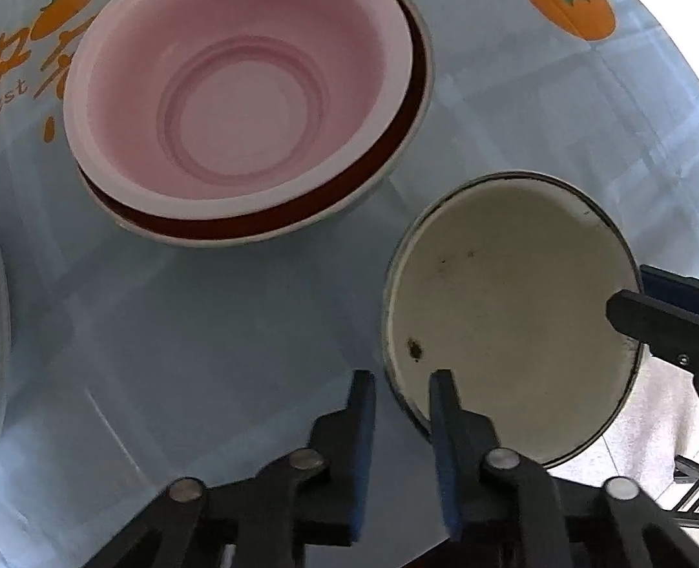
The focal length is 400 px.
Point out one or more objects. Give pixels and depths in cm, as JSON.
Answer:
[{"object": "pink bowl", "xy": [238, 87], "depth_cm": 15.4}, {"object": "cream enamel bowl", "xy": [513, 313], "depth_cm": 16.3}]

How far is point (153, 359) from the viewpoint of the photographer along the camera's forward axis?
155mm

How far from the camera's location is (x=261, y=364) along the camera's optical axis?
0.16 m

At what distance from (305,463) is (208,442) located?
0.09m

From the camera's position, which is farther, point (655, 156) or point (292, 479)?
point (655, 156)

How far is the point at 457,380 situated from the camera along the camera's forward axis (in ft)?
0.53

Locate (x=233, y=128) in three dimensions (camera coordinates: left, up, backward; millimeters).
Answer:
(50, 64, -153)

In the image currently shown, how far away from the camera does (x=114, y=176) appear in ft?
0.33

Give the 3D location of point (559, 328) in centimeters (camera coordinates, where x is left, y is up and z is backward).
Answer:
(-8.9, -2.0, -15.2)

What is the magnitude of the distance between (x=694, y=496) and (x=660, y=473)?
0.19 meters

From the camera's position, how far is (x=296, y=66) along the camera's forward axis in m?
0.15

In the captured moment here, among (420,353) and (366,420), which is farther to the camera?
(420,353)

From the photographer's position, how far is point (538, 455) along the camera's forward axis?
12.6 centimetres

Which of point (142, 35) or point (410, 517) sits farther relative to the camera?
point (410, 517)

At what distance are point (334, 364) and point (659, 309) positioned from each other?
0.418 ft

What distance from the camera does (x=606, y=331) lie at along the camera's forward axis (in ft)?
0.44

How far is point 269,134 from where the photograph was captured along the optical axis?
15.4 centimetres

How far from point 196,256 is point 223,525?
116 millimetres
